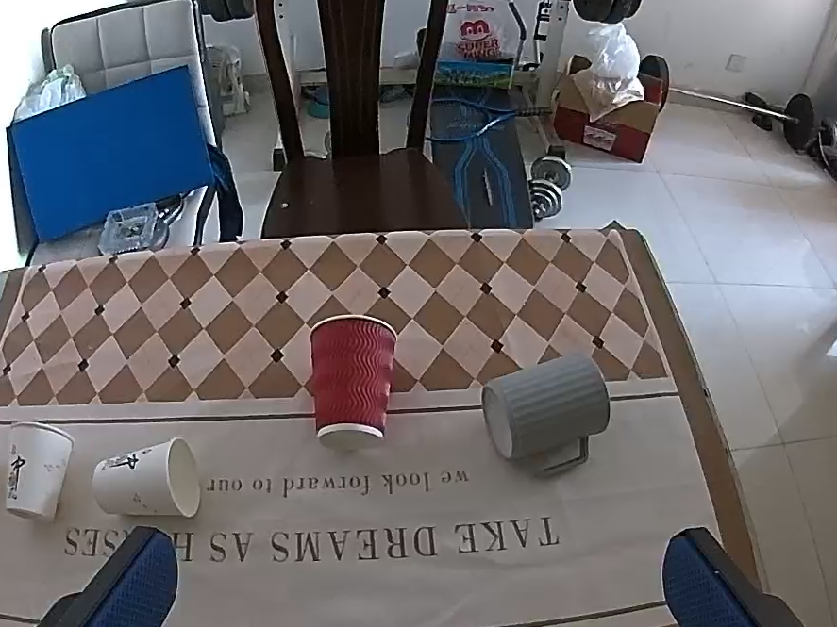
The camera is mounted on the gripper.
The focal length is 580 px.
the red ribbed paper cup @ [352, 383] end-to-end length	4.9 in
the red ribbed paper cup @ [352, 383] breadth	3.1 in
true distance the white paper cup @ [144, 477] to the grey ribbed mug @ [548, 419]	14.5 in
